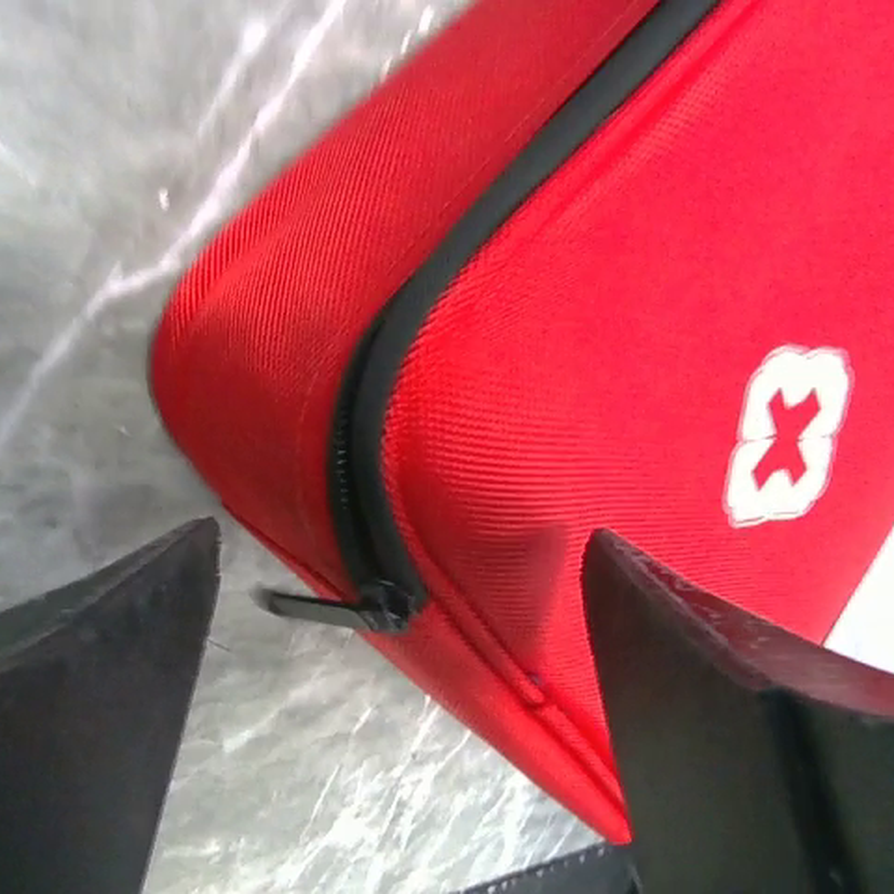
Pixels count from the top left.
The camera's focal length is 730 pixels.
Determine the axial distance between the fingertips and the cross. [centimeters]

6.4 cm

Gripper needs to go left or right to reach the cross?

right

